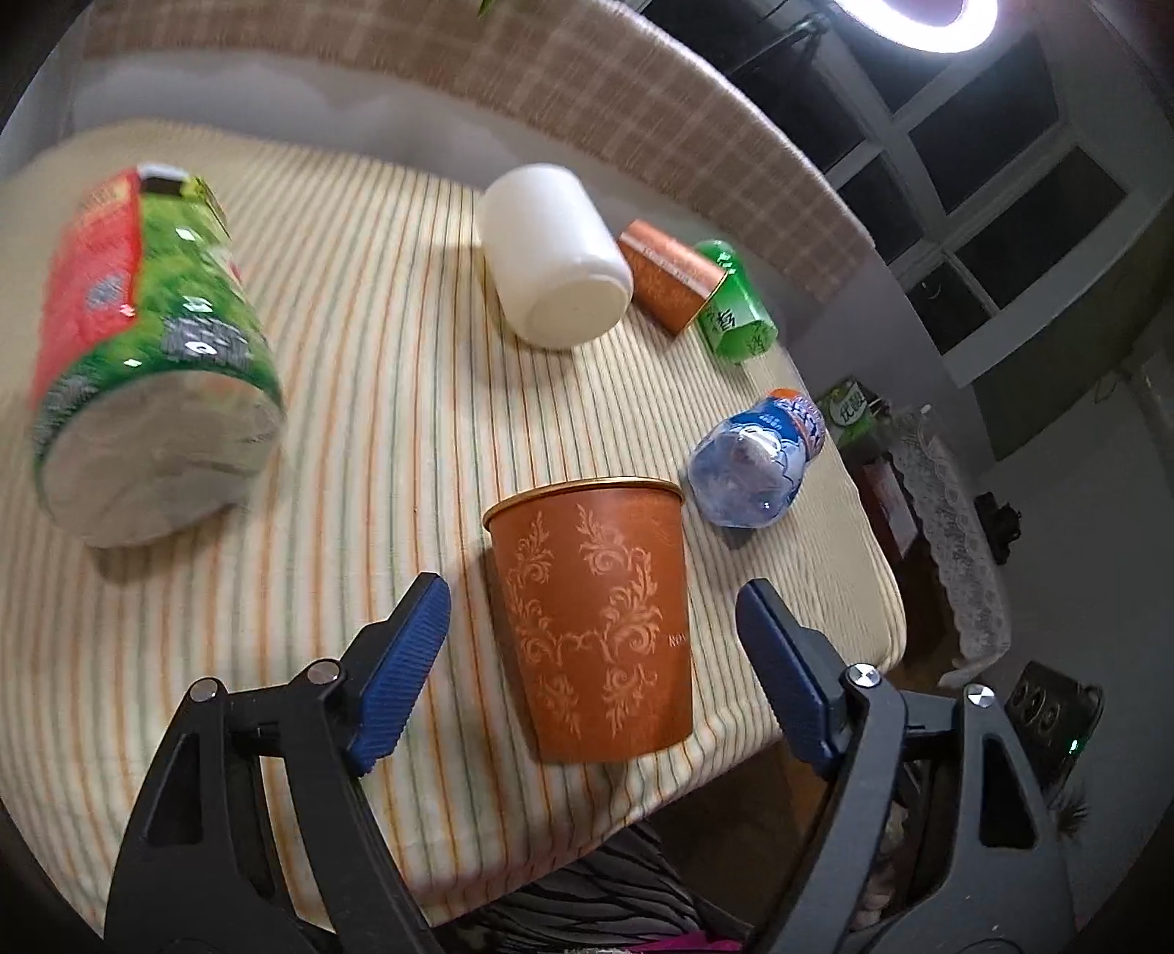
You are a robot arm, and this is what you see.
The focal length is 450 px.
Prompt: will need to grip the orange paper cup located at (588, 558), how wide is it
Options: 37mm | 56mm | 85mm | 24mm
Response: 56mm

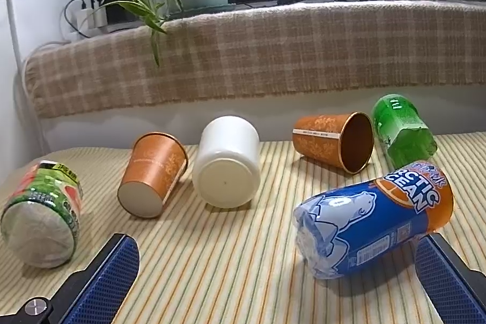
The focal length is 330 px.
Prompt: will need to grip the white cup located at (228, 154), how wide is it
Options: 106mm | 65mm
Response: 65mm

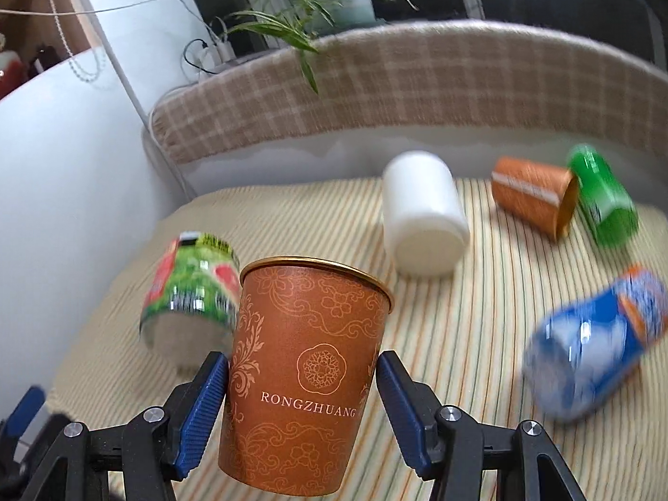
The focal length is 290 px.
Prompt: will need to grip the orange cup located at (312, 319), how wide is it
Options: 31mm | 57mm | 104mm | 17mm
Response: 57mm

